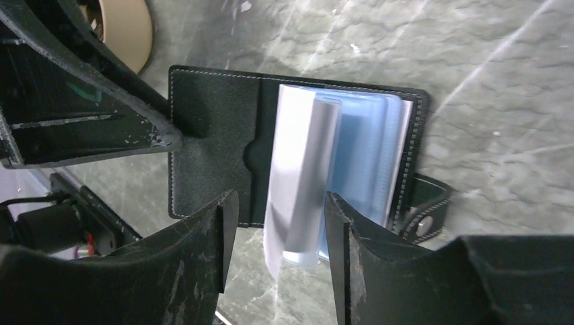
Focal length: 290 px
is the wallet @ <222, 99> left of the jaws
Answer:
yes
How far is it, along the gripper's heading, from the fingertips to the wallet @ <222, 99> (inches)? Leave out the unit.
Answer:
2.5
